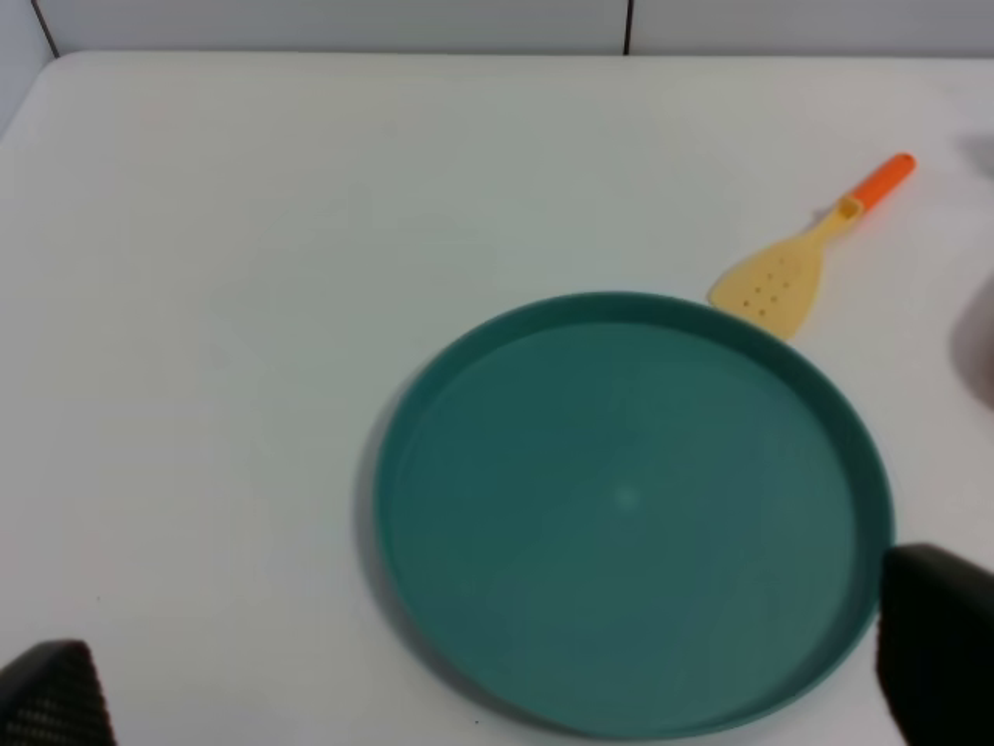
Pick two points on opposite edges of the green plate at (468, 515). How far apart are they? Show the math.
True size ≈ 22.5 cm
Edge pixels: (375, 515), (892, 515)
Size in the image = 892 − 375 = 517 px
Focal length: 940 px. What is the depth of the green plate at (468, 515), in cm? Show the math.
Depth = focal length × true size ÷ size in the image = 940 × 22.5 ÷ 517 = 40.9 cm
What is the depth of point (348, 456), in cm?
44.6
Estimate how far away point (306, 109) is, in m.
0.634
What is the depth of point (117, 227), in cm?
55.4
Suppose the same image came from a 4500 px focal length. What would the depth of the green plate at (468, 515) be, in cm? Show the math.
Depth = focal length × true size ÷ size in the image = 4500 × 22.5 ÷ 517 = 195.8 cm
